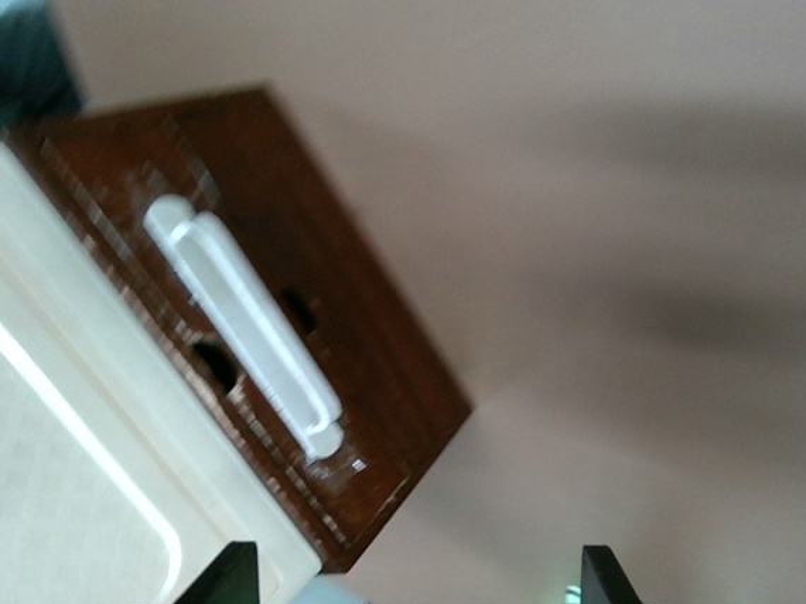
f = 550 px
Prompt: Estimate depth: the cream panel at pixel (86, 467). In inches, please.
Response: 12.2 inches from the camera.

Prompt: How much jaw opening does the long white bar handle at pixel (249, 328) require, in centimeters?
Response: Looks like 4.2 centimeters.

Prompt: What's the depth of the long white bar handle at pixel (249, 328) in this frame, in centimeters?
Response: Roughly 37.7 centimeters from the viewpoint.

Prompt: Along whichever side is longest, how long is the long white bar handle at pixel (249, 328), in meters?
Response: I make the long white bar handle at pixel (249, 328) about 0.213 meters.

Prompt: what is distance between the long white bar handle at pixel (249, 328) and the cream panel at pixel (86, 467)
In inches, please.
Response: Straight line: 4.9 inches.

